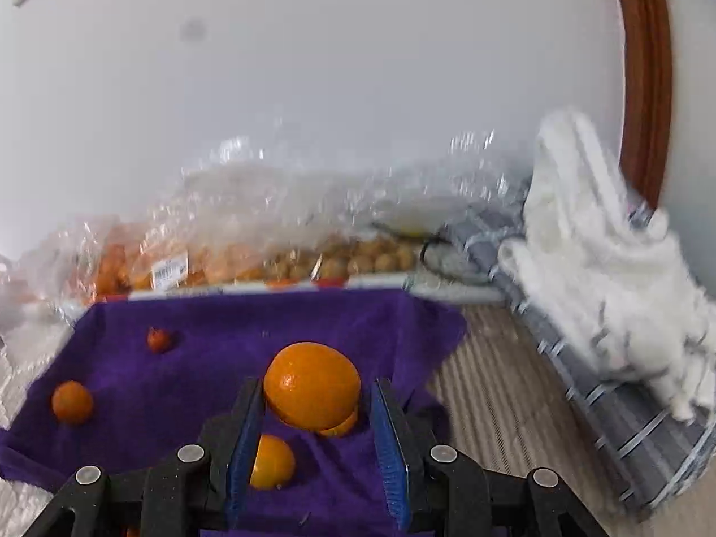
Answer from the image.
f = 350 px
How wide do my fingers need to spread to hold the orange?
A: 2 cm
B: 1 cm
C: 3 cm
C
Depth of the orange from the viewer?
A: 22 cm
B: 11 cm
B
